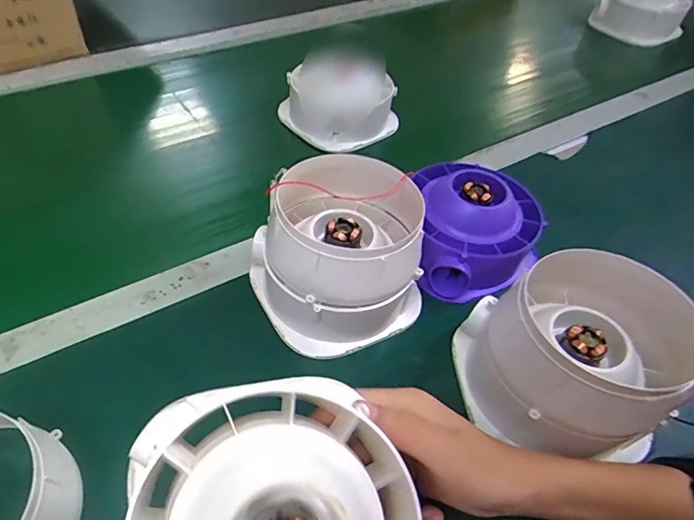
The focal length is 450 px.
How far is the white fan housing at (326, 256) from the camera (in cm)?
37.8
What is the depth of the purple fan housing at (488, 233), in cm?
42.9
